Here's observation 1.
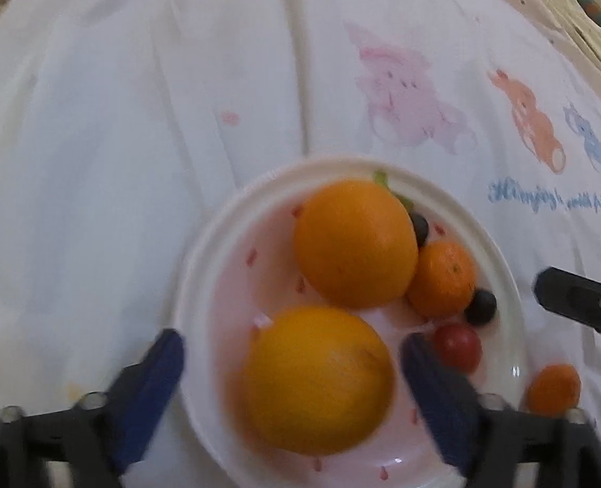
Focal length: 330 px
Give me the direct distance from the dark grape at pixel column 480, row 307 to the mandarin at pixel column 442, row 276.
0.040 meters
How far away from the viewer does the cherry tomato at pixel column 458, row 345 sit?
0.154 meters
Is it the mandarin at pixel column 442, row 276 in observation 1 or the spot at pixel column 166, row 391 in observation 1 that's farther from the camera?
the mandarin at pixel column 442, row 276 in observation 1
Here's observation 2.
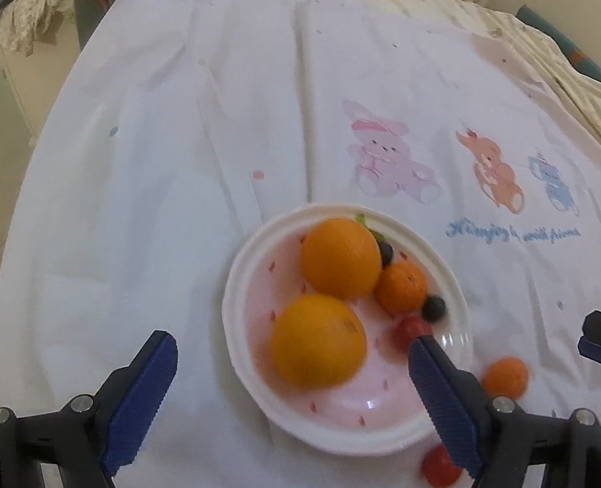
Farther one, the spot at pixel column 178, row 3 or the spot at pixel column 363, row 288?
the spot at pixel column 178, row 3
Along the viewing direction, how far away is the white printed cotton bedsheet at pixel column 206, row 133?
0.292 meters
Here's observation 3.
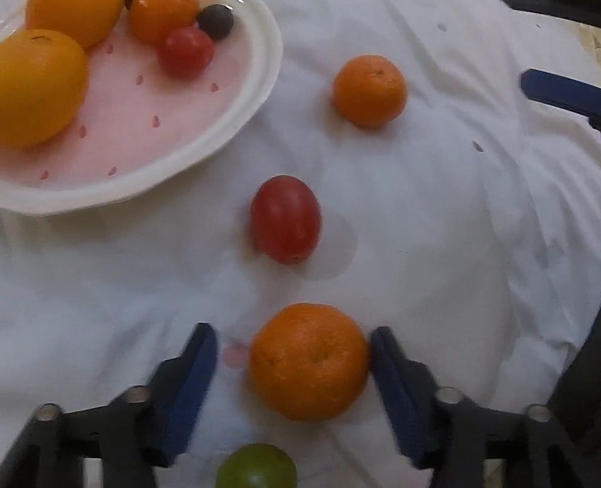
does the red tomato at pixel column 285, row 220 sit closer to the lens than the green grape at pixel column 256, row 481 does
no
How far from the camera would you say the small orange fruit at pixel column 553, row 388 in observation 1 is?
0.156 meters
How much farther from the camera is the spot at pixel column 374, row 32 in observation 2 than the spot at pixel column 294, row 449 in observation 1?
0.414 meters
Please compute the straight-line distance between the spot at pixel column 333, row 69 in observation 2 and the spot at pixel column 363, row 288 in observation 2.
0.328 meters
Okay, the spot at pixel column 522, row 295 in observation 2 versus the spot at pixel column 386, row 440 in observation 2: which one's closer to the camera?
the spot at pixel column 386, row 440 in observation 2
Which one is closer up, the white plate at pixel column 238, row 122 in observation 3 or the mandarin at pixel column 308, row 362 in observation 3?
the mandarin
